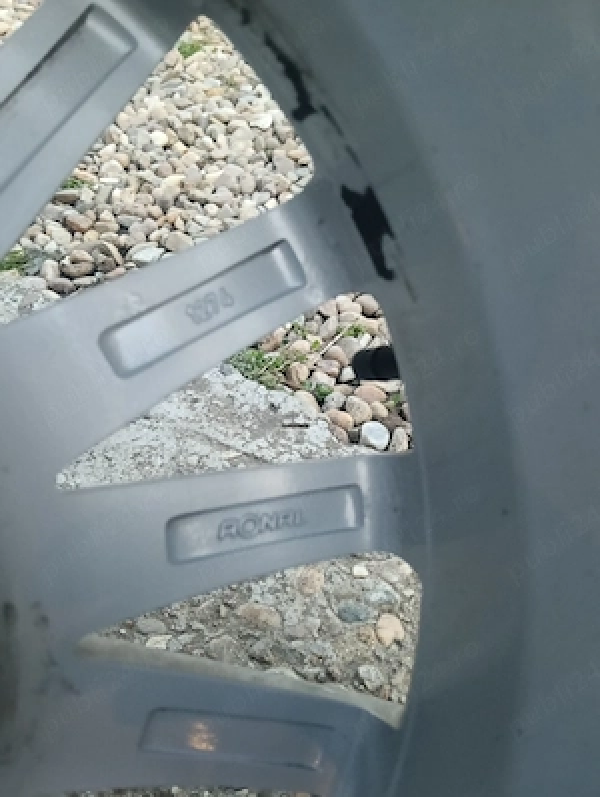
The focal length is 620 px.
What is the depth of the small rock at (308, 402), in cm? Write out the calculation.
Edges: (299, 390), (316, 417)
True size ≈ 3.2 cm
Size in the image = √((316 - 299)² + (417 - 390)²) = 32 px
Depth = focal length × true size / size in the image = 620 × 3.2 / 32 = 62.0 cm
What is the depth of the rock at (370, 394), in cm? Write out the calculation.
Edges: (358, 386), (384, 401)
True size ≈ 3.1 cm
Size in the image = √((384 - 358)² + (401 - 386)²) = 30 px
Depth = focal length × true size / size in the image = 620 × 3.1 / 30 = 64.1 cm
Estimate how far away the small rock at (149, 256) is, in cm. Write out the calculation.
Edges: (130, 259), (163, 249)
True size ≈ 3.6 cm
Size in the image = √((163 - 130)² + (259 - 249)²) = 34 px
Depth = focal length × true size / size in the image = 620 × 3.6 / 34 = 65.6 cm
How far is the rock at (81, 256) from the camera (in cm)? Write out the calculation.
Edges: (69, 256), (92, 256)
True size ≈ 3.0 cm
Size in the image = 92 - 69 = 23 px
Depth = focal length × true size / size in the image = 620 × 3.0 / 23 = 80.9 cm
